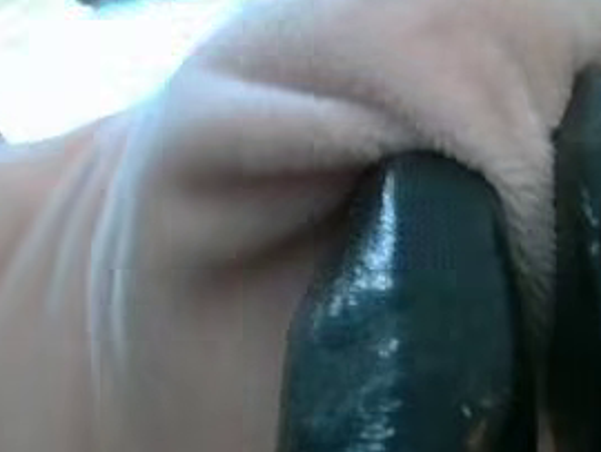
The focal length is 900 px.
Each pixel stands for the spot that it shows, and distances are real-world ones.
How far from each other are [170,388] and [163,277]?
0.013 meters

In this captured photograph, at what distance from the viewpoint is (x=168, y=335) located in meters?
0.094

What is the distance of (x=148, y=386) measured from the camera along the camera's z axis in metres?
0.099

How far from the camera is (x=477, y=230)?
0.214 feet

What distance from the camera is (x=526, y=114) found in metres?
0.078

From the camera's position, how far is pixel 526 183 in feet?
0.237

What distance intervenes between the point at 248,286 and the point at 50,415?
0.139ft

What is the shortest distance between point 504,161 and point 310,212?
0.018 m

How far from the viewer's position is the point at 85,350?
0.114 meters

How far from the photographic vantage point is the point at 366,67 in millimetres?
77

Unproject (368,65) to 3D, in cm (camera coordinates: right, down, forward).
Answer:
(0.6, -1.4, 7.7)

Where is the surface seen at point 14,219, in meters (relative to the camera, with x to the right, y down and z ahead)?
(-0.042, -0.001, 0.137)

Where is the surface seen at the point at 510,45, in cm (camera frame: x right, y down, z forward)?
(2.0, -1.7, 8.4)

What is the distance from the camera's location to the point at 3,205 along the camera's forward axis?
0.140 metres

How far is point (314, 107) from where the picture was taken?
0.258 feet
